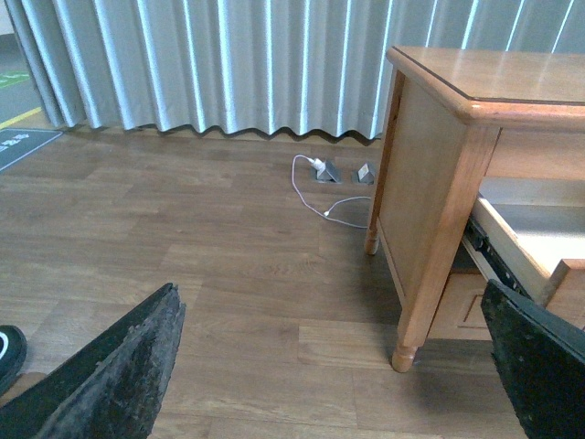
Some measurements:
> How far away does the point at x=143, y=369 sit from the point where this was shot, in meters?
0.080
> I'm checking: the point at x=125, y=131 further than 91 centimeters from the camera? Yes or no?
yes
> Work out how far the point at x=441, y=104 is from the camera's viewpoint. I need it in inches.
17.3
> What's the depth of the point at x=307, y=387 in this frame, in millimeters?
664
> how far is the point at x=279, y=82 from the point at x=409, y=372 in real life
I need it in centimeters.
127.1
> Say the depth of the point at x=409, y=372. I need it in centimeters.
69.2
